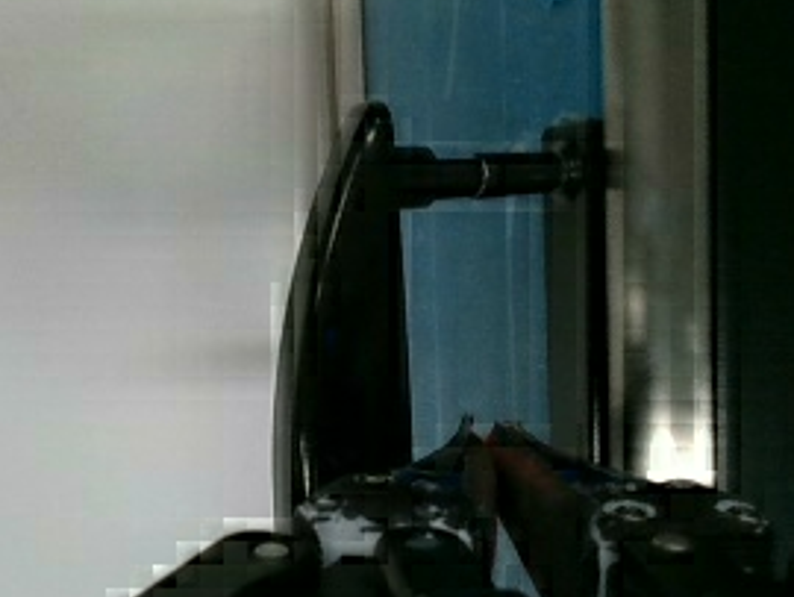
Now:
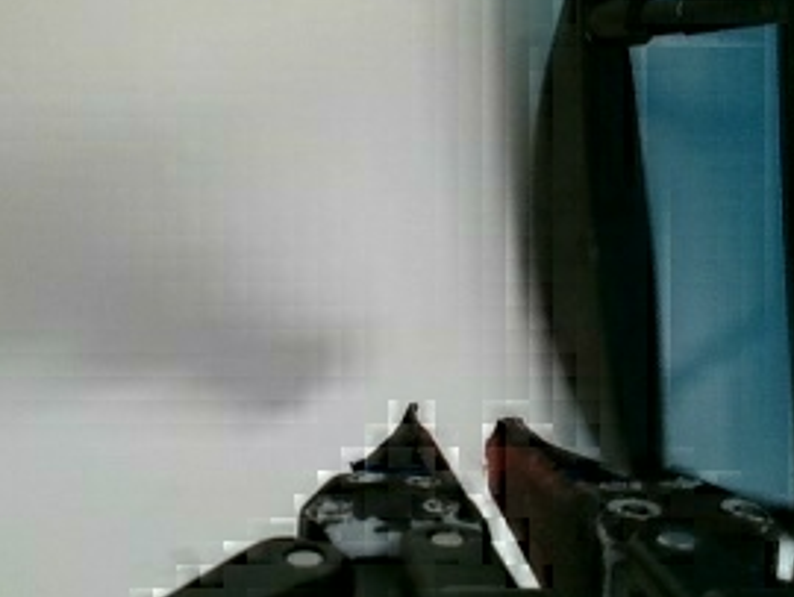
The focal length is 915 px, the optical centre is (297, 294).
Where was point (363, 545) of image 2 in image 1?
on the gripper
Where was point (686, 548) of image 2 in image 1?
on the gripper
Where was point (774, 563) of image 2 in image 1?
on the gripper
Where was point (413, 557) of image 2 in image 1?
on the gripper
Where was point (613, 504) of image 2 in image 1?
on the gripper
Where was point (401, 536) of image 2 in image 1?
on the gripper
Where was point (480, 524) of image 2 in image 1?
on the gripper
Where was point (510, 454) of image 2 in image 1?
on the gripper
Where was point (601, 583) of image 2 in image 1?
on the gripper
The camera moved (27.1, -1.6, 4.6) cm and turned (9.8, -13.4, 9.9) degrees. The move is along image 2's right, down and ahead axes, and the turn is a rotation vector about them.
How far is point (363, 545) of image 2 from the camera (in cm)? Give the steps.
Same point in image 1: it moves with the camera, so can't triangulate
Depth ≈ 11.8 cm
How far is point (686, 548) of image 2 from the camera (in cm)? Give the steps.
Same point in image 1: it moves with the camera, so can't triangulate
Depth ≈ 11.0 cm
